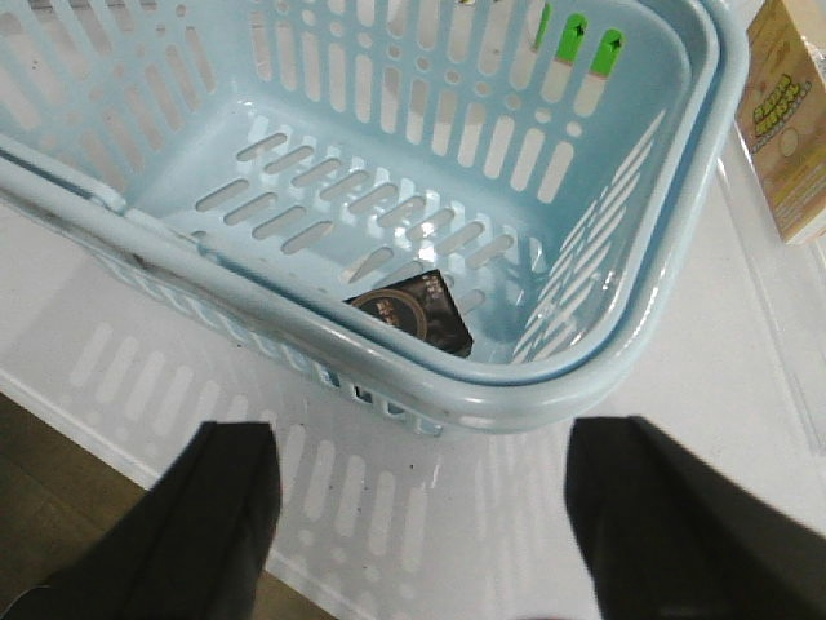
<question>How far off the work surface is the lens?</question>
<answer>14.5 inches</answer>
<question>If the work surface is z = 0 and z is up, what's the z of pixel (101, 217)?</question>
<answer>7.3 inches</answer>
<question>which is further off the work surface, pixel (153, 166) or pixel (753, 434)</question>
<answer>Pixel (153, 166)</answer>
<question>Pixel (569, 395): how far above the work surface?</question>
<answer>7.4 inches</answer>
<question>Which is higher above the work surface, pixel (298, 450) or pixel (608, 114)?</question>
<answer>Pixel (608, 114)</answer>
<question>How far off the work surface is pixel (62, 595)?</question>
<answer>11.2 inches</answer>
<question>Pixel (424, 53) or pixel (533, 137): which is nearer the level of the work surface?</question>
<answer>Pixel (533, 137)</answer>
